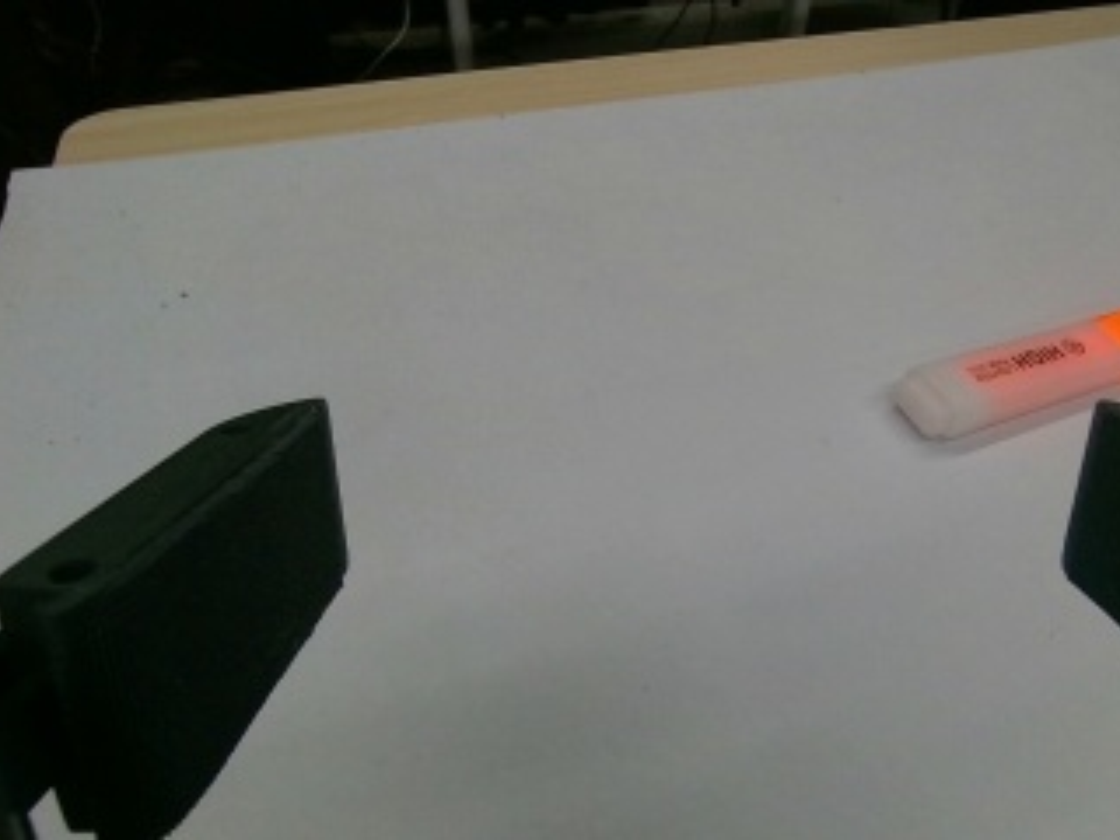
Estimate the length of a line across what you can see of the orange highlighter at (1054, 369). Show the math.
True size ≈ 2.4 cm
Opposite edges: (1044, 334), (1065, 404)
Size in the image = sqrt((1065 - 1044)^2 + (404 - 334)^2) = 73 px
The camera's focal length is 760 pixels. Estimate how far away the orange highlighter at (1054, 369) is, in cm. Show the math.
Depth = focal length * true size / size in the image = 760 * 2.4 / 73 = 25.0 cm
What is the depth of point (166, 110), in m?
0.384
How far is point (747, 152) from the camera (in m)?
0.347
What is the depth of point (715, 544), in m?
0.205
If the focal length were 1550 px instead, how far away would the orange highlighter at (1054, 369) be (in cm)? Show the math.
Depth = focal length * true size / size in the image = 1550 * 2.4 / 73 = 51.0 cm
